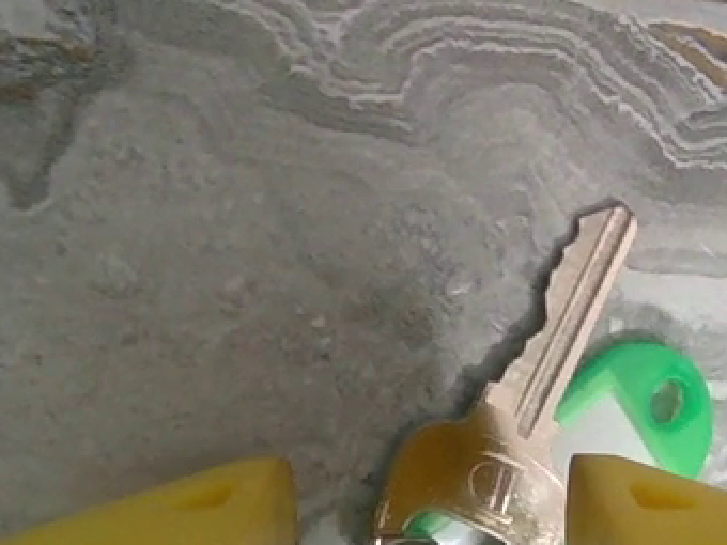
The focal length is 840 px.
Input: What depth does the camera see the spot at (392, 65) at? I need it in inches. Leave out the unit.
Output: 3.6
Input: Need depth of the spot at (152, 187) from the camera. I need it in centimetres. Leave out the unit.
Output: 8.6
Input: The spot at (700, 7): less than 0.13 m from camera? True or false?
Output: true
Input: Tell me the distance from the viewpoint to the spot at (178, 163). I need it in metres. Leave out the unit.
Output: 0.087
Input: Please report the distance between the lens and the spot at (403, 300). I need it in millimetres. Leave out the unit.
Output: 99
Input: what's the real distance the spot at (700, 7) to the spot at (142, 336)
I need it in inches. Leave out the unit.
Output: 3.1
